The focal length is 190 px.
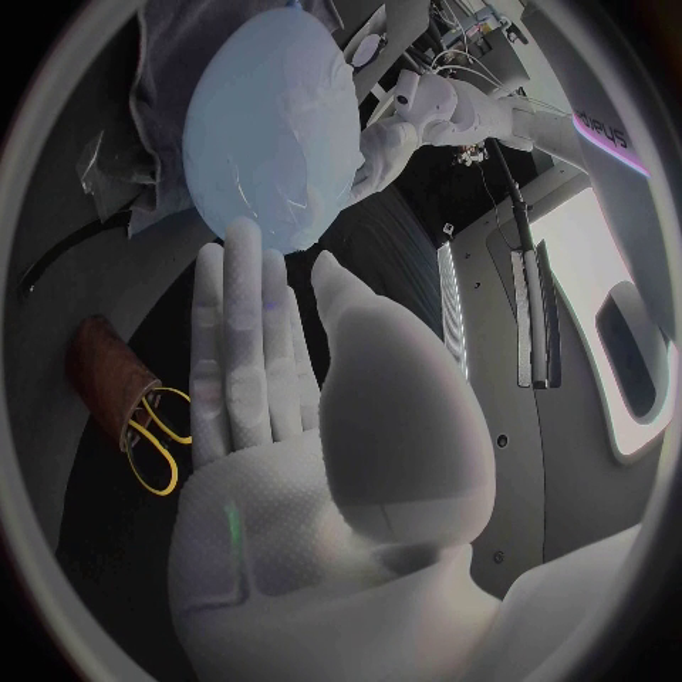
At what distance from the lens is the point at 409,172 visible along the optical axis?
2.00 metres
